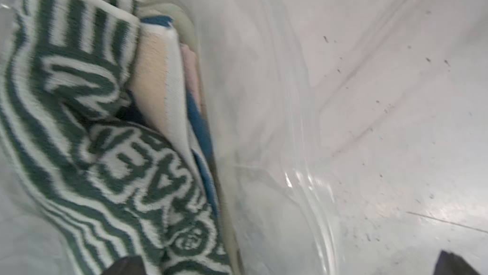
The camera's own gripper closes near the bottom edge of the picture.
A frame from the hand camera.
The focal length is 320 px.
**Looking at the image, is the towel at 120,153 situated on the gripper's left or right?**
Left.

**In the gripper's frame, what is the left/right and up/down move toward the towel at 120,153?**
4.8 in left and 1.9 in down.

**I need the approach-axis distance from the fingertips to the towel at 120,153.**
4.8 in.

